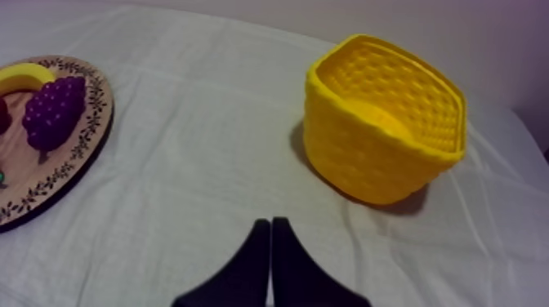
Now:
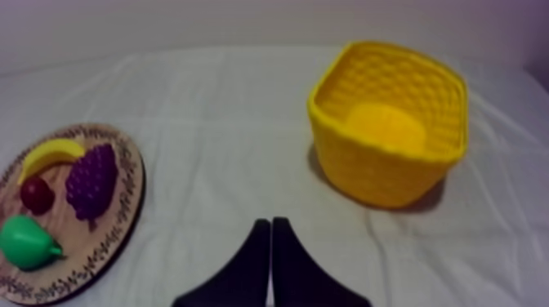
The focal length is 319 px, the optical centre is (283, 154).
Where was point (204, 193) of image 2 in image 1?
[173, 148]
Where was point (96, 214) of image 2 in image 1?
[51, 147]
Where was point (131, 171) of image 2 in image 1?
[99, 110]
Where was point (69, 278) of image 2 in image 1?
[3, 209]
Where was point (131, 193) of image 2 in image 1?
[93, 131]
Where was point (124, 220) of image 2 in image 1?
[79, 156]
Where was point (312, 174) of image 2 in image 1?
[292, 153]
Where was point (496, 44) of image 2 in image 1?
[490, 79]
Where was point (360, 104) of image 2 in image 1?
[351, 99]
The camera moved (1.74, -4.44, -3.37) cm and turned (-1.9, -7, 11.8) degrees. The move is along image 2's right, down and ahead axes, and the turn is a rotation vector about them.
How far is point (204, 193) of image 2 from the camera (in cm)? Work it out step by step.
Same point in image 1: (173, 148)
Lens distortion: small
Without the rotation = (173, 148) rotated by (1.9, 7, -11.8) degrees = (215, 156)
Disparity in y = 156 − 193 = -37 px
Pixels from centre = 156 − 154 = 2 px
Depth = (focal length × move down − pixels from centre × move ahead) / disparity = (319 × (-4.44) − 2 × (-3.37)) / (-37) = (-1416.36 − (-6.74)) / (-37) = -1409.62 / (-37) = 38.1 cm
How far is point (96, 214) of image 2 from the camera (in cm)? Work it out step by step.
Same point in image 1: (51, 147)
Lens distortion: too large to triangulate
Depth by eye ≈ 32.8 cm
